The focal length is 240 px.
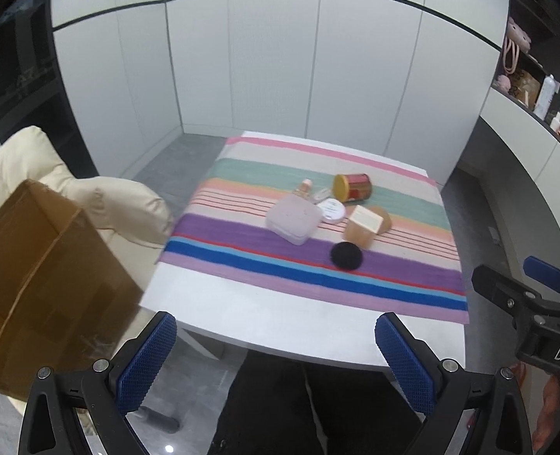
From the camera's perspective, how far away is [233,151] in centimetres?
57.8

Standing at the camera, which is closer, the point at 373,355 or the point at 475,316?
the point at 373,355

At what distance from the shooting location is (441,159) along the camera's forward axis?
110.4 centimetres

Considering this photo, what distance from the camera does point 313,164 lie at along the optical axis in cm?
55.3

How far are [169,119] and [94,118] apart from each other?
606mm

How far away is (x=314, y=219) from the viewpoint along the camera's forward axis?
403 millimetres

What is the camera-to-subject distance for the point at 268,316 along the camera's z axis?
0.317 meters

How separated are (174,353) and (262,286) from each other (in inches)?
21.66

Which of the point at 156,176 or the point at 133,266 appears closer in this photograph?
the point at 133,266

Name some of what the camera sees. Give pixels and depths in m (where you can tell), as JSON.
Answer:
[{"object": "small peach bottle", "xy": [305, 187], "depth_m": 0.472}, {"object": "white round tin", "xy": [332, 210], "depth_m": 0.434}, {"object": "white table", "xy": [261, 314], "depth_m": 0.318}, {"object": "white label", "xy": [364, 222], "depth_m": 0.373}, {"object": "brown cardboard box", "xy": [32, 278]}, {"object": "pale pink square case", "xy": [293, 217], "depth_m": 0.404}]

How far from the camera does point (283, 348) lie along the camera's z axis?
28.9 cm

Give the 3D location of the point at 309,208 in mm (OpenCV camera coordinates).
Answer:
(51, -33, 419)

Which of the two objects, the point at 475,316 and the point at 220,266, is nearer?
the point at 220,266

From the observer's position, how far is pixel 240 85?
1.197m

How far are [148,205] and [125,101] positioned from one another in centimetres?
105.1

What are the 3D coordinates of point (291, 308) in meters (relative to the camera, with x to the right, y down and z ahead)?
(0.016, 0.115, 0.327)

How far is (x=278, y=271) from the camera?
0.364 metres

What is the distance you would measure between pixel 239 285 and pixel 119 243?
12.18 inches
